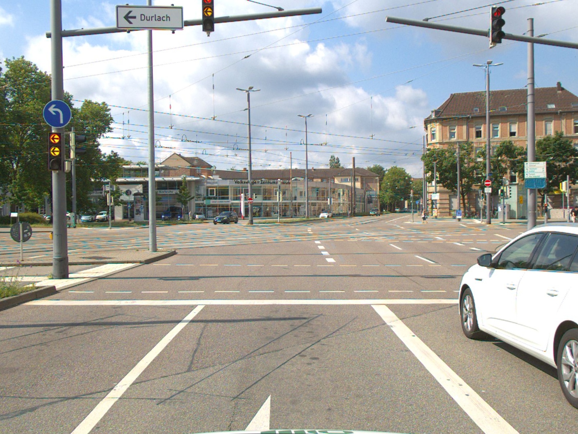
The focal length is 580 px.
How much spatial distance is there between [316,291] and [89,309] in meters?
4.40

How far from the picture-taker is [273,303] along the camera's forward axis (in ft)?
32.6

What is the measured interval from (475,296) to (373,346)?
1.54 meters

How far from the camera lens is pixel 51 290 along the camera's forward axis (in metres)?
10.7

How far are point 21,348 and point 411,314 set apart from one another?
5.48 m

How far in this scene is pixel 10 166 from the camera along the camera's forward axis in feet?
243

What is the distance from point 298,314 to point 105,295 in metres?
3.98

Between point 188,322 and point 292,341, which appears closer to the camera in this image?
point 292,341

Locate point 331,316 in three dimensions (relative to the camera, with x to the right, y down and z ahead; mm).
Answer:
(643, 1444, 8921)

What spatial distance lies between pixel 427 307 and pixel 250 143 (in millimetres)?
53234

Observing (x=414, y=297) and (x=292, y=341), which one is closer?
(x=292, y=341)

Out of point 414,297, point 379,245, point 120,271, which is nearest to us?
point 414,297

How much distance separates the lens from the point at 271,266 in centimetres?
1700

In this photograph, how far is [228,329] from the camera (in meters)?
7.79

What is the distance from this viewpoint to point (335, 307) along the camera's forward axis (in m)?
9.79

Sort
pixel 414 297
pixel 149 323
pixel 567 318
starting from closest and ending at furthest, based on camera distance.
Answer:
1. pixel 567 318
2. pixel 149 323
3. pixel 414 297

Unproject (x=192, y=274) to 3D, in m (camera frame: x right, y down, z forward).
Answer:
(-2.38, 1.36, 14.40)

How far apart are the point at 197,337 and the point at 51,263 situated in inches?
437

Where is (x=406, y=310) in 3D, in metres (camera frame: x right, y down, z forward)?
(1.91, 1.44, 9.53)

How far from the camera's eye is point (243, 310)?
928 centimetres

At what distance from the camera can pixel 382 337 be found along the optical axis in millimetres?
7323

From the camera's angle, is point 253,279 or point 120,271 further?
point 120,271

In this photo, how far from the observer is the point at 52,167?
68.2 meters
